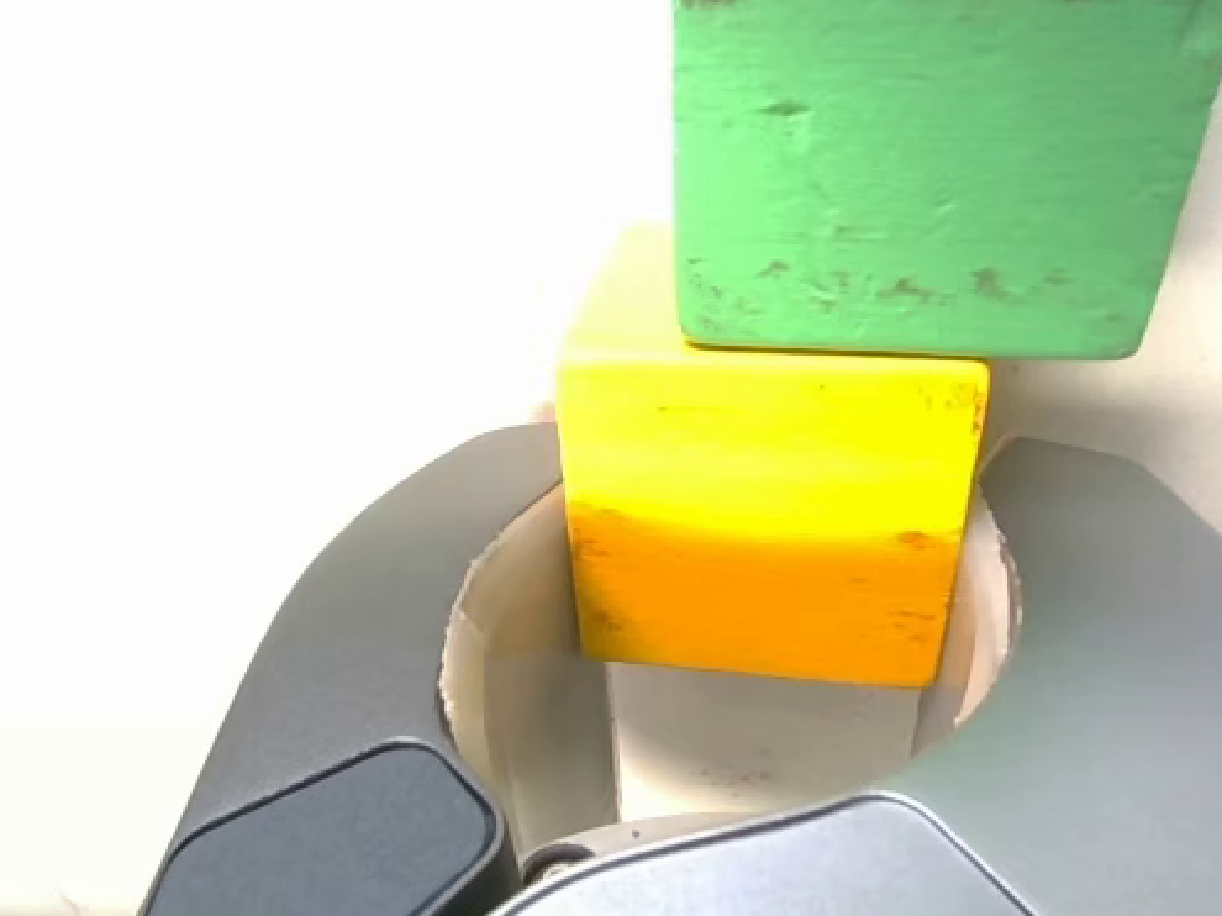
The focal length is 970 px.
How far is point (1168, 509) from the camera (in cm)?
8.8
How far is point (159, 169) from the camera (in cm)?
13.5
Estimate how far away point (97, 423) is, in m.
0.166
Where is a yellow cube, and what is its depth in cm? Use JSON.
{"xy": [764, 524], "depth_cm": 9.5}
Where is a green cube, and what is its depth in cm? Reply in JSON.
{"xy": [936, 144], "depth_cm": 7.6}
